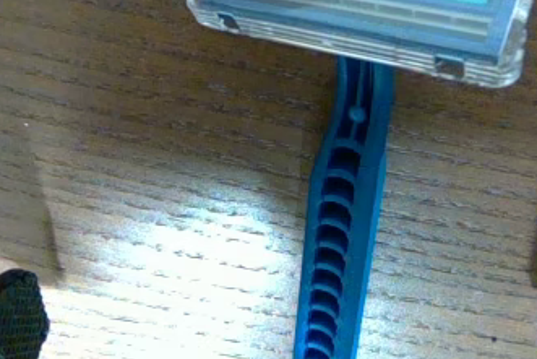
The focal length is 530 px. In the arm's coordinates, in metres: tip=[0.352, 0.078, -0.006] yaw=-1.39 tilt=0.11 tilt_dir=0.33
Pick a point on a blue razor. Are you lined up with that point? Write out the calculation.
Blue razor: at (354, 106)
Spot straight below the gripper: (274, 272)
Offset right in the image ≈ 0.013 m
Offset up in the image ≈ 0.034 m
Image right, in the arm's axes = (cos(yaw), sin(yaw)) = (cos(-1.39), sin(-1.39)) = (0.180, -0.984)
Image up, in the arm's axes = (-sin(yaw), cos(yaw)) = (0.984, 0.180)
Move = offset right * image right + offset up * image up = 0.013 * (0.180, -0.984) + 0.034 * (0.984, 0.180) = (0.036, -0.007) m
Goal = tip + move = (0.352, 0.078) + (0.036, -0.007) = (0.388, 0.071) m
Length of the move = sqrt(0.036^2 + (-0.007)^2) = 0.037 m
Lined up (within 0.02 m)? 0.037 >= 0.02, so no
